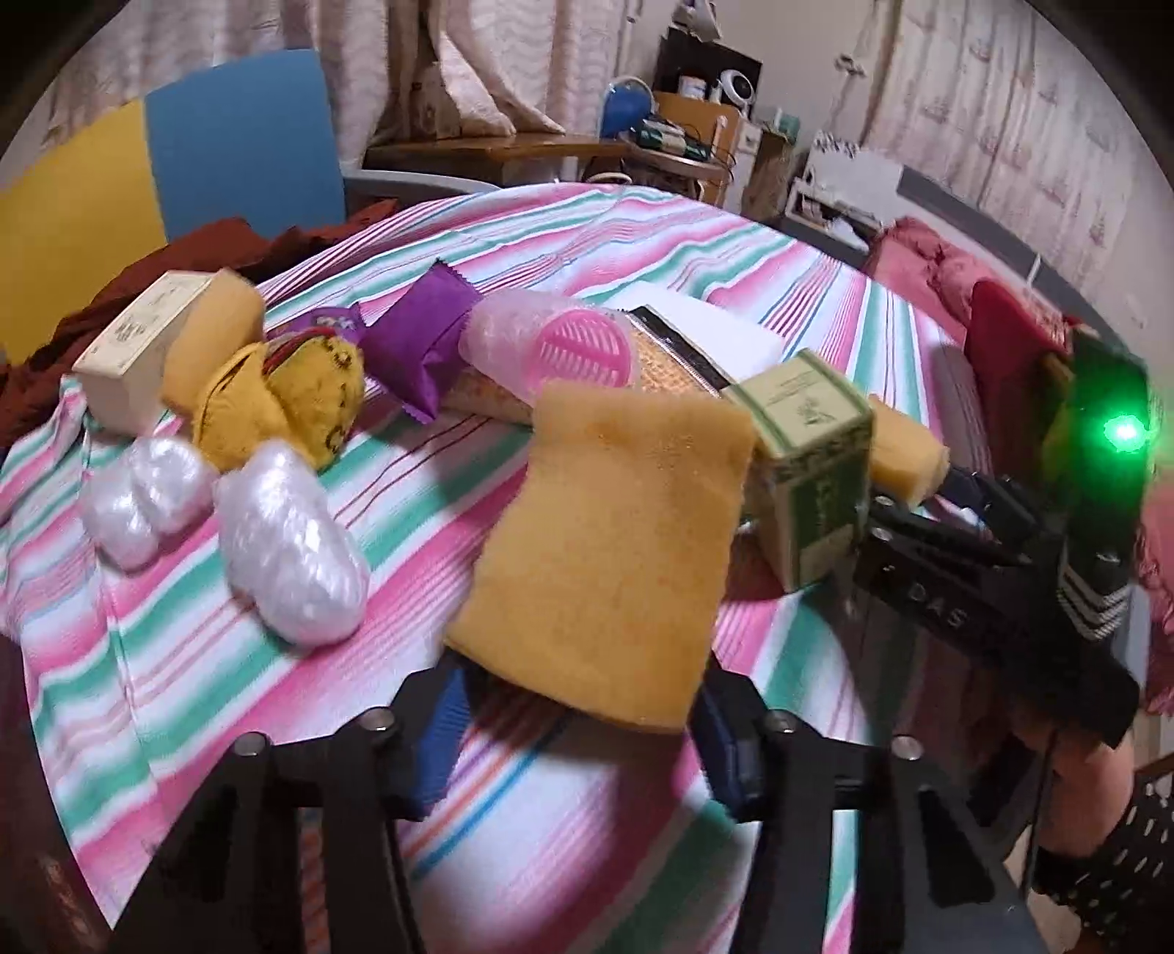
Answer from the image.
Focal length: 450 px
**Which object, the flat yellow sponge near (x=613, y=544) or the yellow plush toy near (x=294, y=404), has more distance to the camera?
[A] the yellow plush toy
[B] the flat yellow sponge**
A

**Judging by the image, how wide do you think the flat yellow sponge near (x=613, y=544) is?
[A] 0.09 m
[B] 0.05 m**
B

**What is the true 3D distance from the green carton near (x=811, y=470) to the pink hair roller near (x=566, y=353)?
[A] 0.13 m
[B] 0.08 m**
B

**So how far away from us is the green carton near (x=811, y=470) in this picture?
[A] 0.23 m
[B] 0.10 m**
B

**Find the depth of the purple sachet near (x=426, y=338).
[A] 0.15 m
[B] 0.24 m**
A

